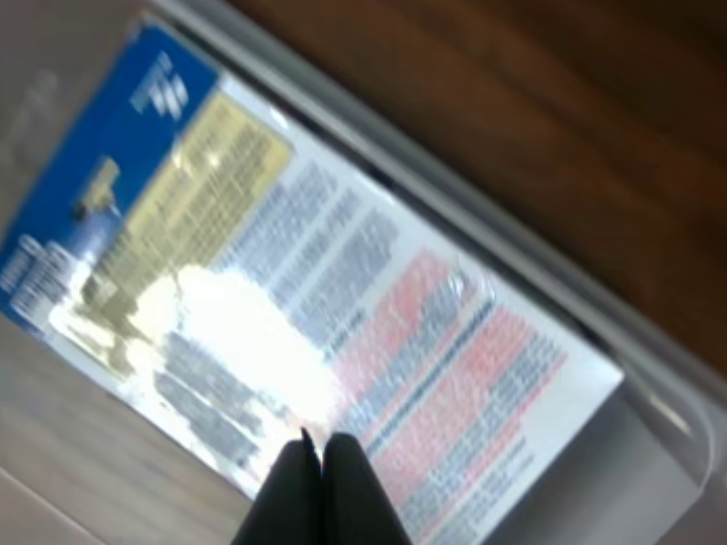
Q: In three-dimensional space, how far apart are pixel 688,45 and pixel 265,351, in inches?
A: I'd say 6.1 in.
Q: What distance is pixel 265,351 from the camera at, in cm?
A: Pixel 265,351 sits about 19.6 cm away.
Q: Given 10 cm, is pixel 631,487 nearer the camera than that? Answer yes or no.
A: no
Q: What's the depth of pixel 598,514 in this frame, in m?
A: Pixel 598,514 sits about 0.238 m away.
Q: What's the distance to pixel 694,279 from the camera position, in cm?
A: Maybe 22.1 cm.
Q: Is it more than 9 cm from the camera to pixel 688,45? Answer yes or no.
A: yes
